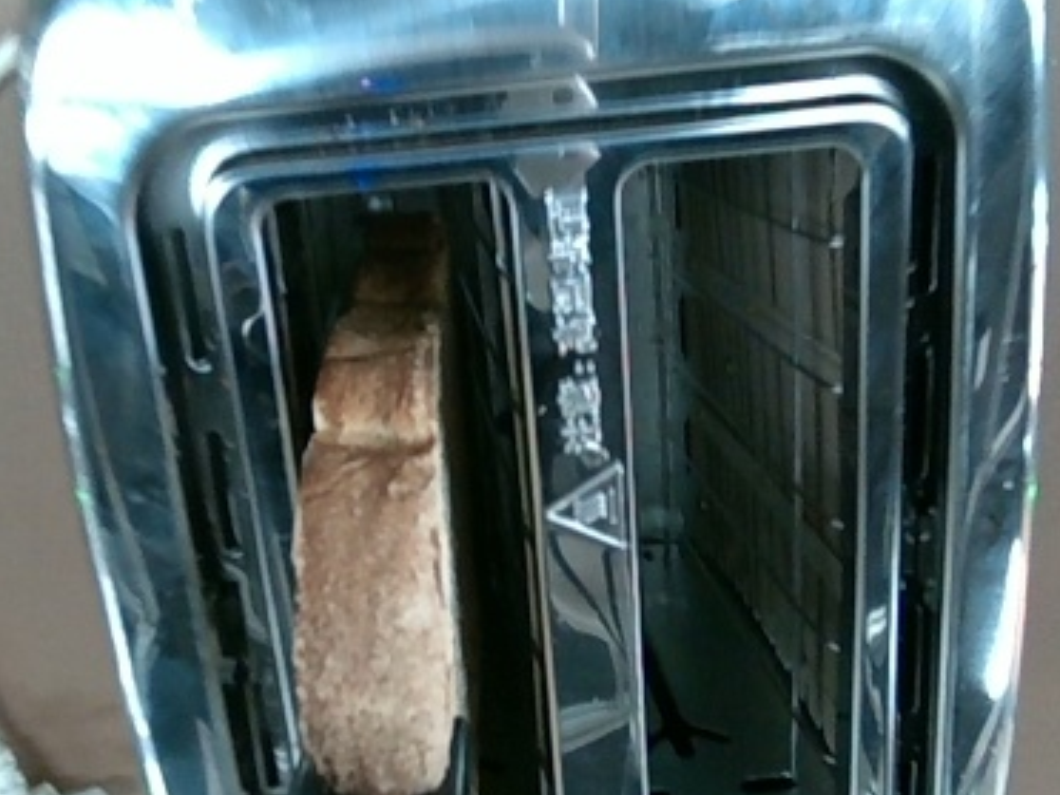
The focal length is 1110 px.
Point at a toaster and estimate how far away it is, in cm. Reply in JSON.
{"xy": [682, 24], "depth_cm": 14.9}
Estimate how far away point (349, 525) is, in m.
0.135
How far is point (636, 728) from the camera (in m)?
0.187
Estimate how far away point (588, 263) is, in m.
0.161
